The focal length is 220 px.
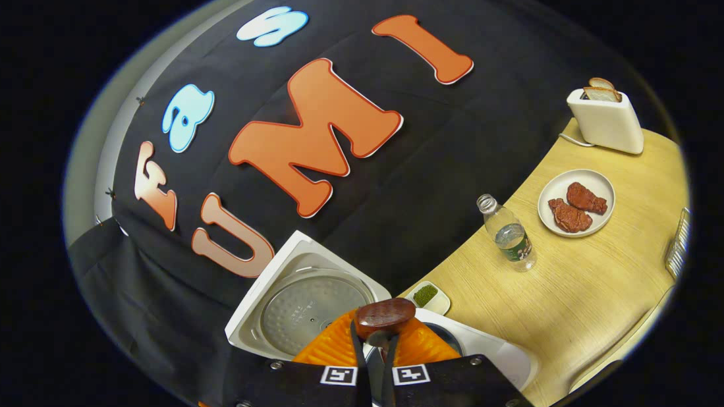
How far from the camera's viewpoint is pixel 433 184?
52.2 centimetres

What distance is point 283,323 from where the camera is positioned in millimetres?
242

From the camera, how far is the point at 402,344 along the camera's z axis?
8.6cm

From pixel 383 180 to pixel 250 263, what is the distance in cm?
48.9

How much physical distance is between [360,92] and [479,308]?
0.61 m

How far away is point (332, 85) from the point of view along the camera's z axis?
41.3 cm

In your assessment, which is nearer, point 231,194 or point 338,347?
point 338,347

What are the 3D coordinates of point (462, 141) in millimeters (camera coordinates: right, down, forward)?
(258, -188, 483)

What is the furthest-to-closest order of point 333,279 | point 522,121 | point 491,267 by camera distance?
point 522,121 > point 491,267 > point 333,279

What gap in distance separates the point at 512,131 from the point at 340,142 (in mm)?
499

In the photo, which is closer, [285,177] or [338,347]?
[338,347]

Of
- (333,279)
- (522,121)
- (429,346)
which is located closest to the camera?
(429,346)

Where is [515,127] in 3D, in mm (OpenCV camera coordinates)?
(456, -270, 467)

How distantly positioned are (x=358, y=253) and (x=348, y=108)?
430 mm

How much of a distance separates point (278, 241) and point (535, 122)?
0.91m

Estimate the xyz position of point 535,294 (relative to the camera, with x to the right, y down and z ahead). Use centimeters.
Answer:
(32.9, 19.3, 25.8)

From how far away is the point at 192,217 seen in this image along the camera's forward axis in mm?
493

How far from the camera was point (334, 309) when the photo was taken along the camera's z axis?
28.7 cm

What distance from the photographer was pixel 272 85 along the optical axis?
1.301 feet

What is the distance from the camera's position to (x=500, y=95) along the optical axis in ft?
1.42

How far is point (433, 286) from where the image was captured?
50.4cm

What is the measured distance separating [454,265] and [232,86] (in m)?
0.81

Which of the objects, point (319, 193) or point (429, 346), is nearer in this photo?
point (429, 346)
